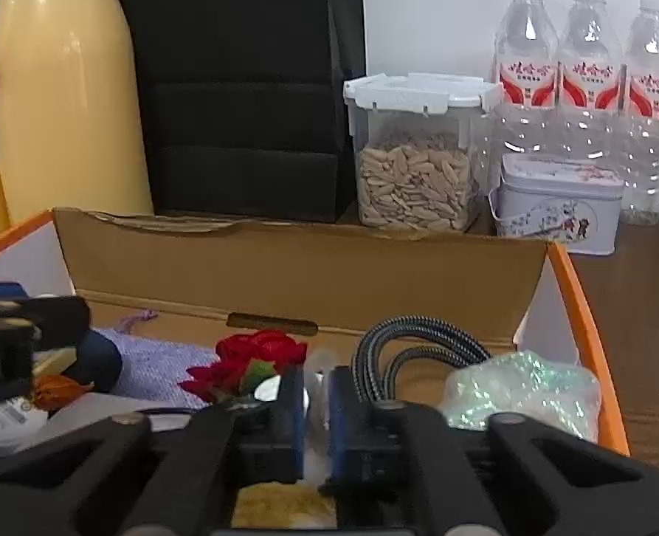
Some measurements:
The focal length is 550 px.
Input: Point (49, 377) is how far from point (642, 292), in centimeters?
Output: About 39.0cm
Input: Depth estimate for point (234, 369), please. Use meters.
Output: About 0.211m
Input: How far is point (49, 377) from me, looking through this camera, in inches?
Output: About 8.5in
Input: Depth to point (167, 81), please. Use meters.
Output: About 0.499m
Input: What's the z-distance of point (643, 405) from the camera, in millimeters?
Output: About 258mm
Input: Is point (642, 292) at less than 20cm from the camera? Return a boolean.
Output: False
